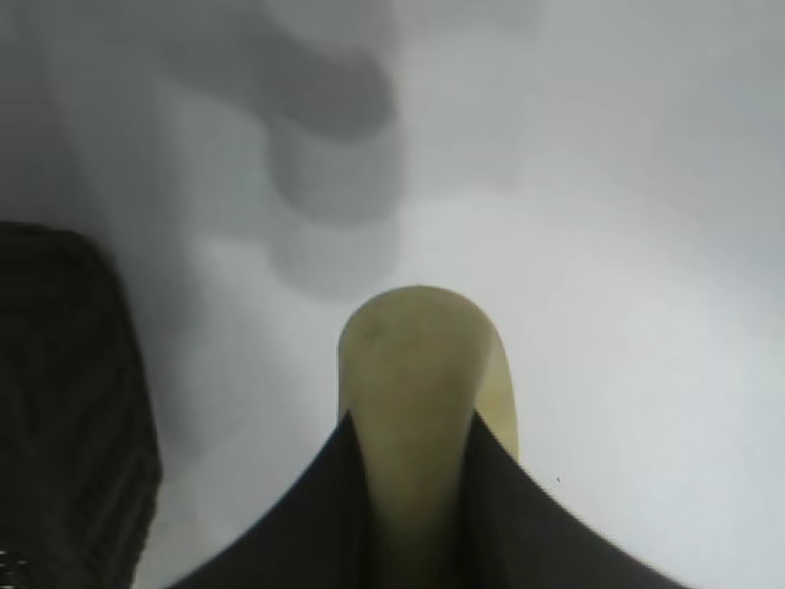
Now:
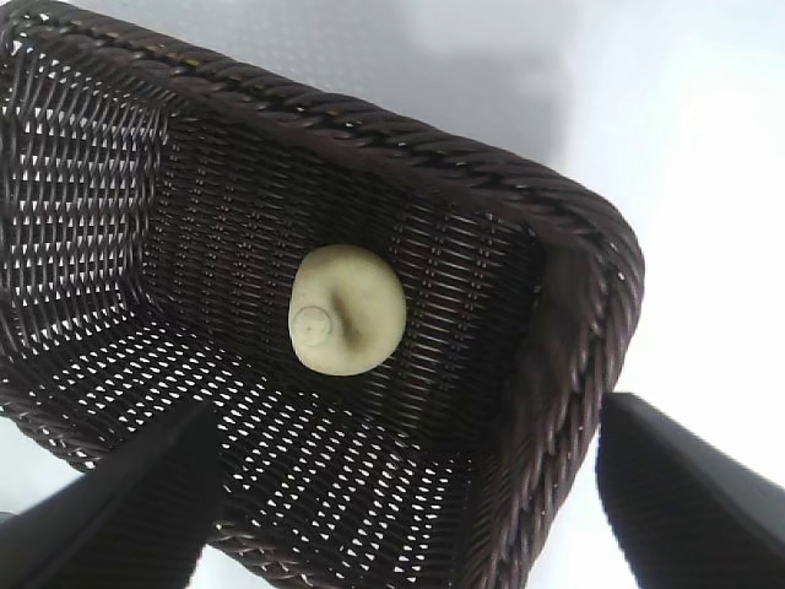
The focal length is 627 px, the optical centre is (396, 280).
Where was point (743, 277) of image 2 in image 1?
[319, 239]
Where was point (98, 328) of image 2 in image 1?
out of view
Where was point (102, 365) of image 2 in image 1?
out of view
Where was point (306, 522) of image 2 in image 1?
out of view
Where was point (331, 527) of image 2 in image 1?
out of view
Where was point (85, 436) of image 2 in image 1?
out of view
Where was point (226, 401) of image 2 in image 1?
out of view
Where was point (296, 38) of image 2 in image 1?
out of view
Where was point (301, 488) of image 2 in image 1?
out of view
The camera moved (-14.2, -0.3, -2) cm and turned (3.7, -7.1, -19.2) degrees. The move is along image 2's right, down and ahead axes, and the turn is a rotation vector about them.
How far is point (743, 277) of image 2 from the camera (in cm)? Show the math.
Same point in image 1: (319, 239)
Lens distortion: small
With the camera's turn undone = (319, 239) rotated by (-3.7, 7.1, 19.2) degrees = (407, 269)
Parallax in x = 407 - 743 = -336 px
Pixels from centre = 407 - 396 = 11 px
Depth = (focal length * move right - pixels from centre * move ahead) / parallax = (627 * (-14.2) - 11 * (-2)) / (-336) = (-8903.4 - (-22)) / (-336) = -8881.4 / (-336) = 26.4 cm
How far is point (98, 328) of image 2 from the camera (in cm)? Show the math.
Same point in image 1: out of view, so can't triangulate
Depth by eye ≈ 34.6 cm
